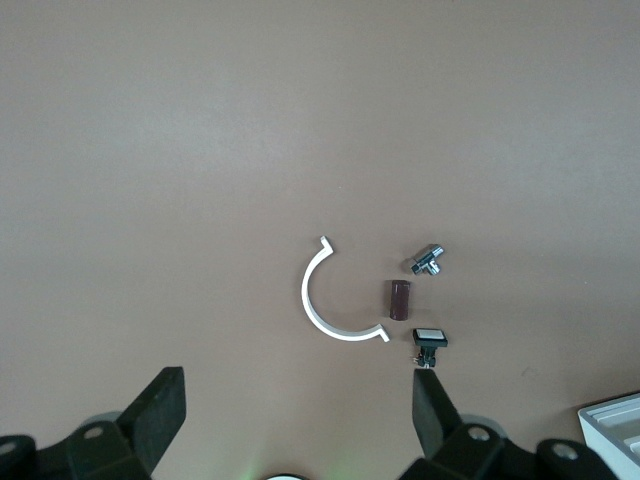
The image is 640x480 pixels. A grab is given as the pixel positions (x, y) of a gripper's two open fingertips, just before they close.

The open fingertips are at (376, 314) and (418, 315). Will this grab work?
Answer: Yes

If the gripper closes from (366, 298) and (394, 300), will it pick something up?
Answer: No

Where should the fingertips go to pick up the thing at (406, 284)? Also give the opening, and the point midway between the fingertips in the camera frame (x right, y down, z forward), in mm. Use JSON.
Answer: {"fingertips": [[384, 298], [412, 300]], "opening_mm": 47, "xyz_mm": [123, 90, 635]}

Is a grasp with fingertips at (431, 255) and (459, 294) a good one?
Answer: No

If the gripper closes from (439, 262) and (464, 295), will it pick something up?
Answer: No

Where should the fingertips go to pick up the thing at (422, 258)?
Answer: [[418, 247], [437, 276]]

